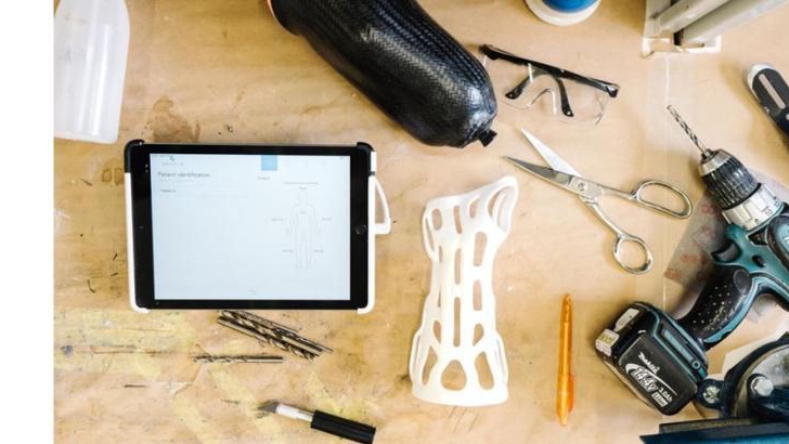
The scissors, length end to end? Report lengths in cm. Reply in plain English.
Physically, the scissors is about 18.7 centimetres in length.

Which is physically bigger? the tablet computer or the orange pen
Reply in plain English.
Measured along its longest side, the larger of the tablet computer and the orange pen is the tablet computer.

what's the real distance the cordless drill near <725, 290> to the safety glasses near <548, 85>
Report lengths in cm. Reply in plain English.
Taking depth into account, the cordless drill near <725, 290> and the safety glasses near <548, 85> are 26.4 centimetres apart.

